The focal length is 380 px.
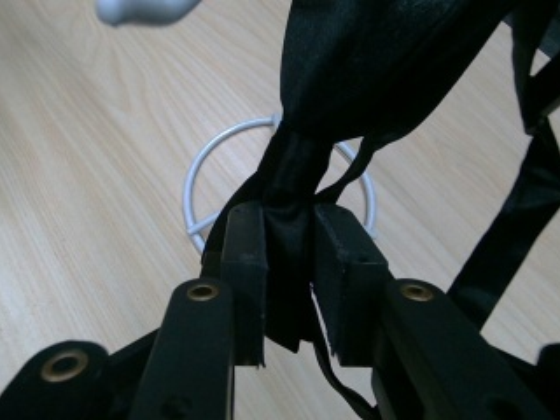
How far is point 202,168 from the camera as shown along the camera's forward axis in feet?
0.90

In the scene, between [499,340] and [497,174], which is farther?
[497,174]

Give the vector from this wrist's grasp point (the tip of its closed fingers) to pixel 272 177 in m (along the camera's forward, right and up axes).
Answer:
(-0.012, -0.003, 0.015)

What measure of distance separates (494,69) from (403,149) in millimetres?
136

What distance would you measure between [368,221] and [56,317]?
21.2cm

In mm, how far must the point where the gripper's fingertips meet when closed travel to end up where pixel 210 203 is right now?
161

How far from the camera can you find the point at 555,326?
262mm

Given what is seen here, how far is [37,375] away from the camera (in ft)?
0.17

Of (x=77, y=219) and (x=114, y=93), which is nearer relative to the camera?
(x=77, y=219)

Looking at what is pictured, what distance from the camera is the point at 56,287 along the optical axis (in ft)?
0.75

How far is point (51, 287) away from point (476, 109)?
353 mm

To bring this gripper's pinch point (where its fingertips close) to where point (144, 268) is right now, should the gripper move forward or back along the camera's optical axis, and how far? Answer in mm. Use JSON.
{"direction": "forward", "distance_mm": 128}

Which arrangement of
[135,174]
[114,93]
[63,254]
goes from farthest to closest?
[114,93]
[135,174]
[63,254]

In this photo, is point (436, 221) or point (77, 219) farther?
point (436, 221)

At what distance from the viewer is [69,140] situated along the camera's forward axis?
0.889 feet

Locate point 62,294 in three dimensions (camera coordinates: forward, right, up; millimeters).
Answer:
(227, -136, -53)

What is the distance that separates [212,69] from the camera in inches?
12.42

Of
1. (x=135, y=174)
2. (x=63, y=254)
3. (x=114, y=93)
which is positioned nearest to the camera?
(x=63, y=254)

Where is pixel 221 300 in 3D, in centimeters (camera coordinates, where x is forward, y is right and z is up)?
(6.6, -1.0, -1.6)

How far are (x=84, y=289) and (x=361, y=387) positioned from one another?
0.18 meters

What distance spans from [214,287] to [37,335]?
0.675ft

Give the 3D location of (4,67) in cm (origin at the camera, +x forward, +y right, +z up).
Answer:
(29.0, -22.2, 11.5)

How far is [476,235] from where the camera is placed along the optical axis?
0.28 meters

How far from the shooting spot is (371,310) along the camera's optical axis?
75mm

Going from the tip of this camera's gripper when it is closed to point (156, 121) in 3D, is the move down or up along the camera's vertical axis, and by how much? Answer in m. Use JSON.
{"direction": "up", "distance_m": 0.075}

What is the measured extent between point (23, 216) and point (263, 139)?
17.7 cm

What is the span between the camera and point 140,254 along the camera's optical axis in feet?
0.80
